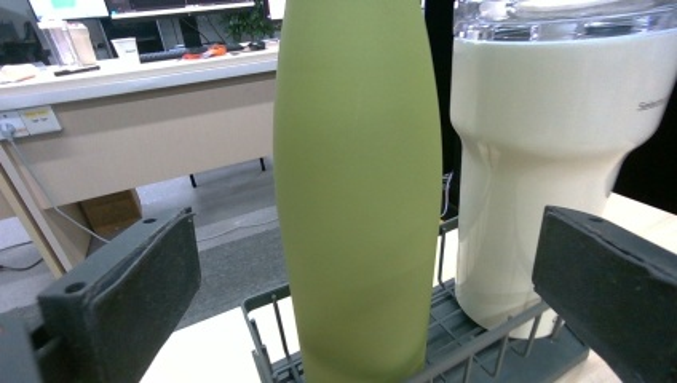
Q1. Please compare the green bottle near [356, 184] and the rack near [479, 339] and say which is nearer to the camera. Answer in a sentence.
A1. For the green bottle near [356, 184] versus the rack near [479, 339], closer to the camera is the green bottle.

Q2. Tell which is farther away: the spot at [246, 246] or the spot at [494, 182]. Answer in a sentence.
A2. Between the spot at [246, 246] and the spot at [494, 182], the more distant from the lens is the spot at [246, 246].

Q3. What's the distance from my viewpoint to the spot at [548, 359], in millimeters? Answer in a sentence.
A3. The spot at [548, 359] sits 254 mm from the camera.

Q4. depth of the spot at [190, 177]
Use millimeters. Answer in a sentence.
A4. The spot at [190, 177] lies at roughly 2036 mm from the camera.

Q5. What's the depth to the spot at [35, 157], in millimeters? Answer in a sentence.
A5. The distance from the camera to the spot at [35, 157] is 1142 mm.

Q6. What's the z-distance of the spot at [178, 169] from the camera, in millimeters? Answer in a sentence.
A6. The spot at [178, 169] lies at roughly 1371 mm from the camera.

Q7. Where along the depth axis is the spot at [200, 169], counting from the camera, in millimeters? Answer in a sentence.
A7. The range from the camera to the spot at [200, 169] is 1414 mm.

